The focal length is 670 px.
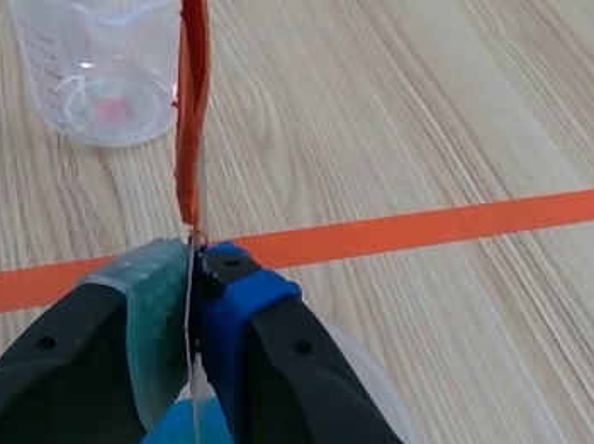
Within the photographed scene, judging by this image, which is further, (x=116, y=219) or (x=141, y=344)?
(x=116, y=219)

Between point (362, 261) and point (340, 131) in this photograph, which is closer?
point (362, 261)

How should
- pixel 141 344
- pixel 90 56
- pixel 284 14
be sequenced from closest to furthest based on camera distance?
pixel 141 344
pixel 90 56
pixel 284 14

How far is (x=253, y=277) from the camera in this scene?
0.352 feet

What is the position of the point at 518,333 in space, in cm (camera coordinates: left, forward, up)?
(-10.0, 30.3, -5.0)

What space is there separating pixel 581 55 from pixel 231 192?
0.273 meters

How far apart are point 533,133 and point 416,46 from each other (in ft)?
0.303

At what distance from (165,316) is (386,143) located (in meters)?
0.272

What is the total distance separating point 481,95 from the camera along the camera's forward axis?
0.409 metres

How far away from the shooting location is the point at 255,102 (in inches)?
14.62

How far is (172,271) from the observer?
0.376ft

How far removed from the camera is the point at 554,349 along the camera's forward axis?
0.985ft

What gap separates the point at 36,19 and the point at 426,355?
0.700 ft

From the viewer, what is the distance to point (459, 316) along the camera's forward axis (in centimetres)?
30.3

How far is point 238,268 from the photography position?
110mm

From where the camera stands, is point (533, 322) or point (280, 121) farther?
point (280, 121)

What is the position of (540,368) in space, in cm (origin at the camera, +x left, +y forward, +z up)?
(-10.6, 29.3, -6.4)

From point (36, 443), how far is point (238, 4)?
389mm

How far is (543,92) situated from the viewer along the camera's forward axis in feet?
1.385

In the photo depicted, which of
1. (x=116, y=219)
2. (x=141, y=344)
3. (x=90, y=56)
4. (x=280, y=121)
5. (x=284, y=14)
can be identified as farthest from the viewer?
(x=284, y=14)

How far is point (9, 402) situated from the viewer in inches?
2.88

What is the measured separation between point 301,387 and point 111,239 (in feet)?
0.767

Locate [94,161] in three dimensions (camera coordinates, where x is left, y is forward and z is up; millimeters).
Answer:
(100, 325, 30)
